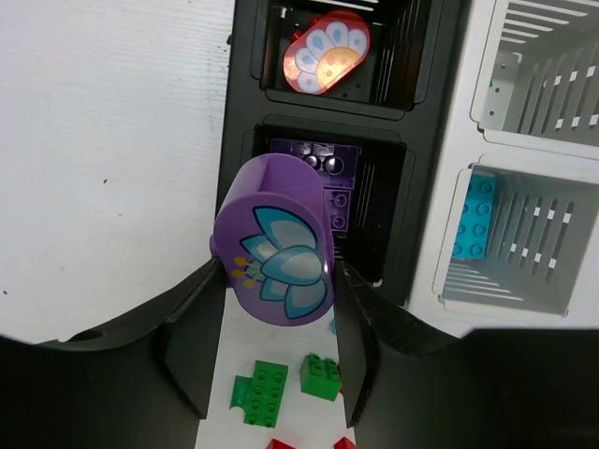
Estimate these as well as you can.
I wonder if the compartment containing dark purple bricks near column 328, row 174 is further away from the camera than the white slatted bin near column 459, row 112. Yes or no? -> Yes
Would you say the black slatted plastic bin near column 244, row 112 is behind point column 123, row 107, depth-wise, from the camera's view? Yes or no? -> No
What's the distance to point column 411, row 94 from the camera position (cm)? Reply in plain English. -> From the lens, point column 411, row 94 is about 18.3 centimeters away.
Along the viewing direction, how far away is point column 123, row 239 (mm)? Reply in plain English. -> Point column 123, row 239 sits 322 millimeters from the camera.
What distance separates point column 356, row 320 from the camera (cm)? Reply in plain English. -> The distance from the camera to point column 356, row 320 is 8.7 centimeters.
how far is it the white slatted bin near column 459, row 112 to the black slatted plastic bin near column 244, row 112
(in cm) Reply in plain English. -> Measured in 3D, the distance from the white slatted bin near column 459, row 112 to the black slatted plastic bin near column 244, row 112 is 10.6 centimeters.
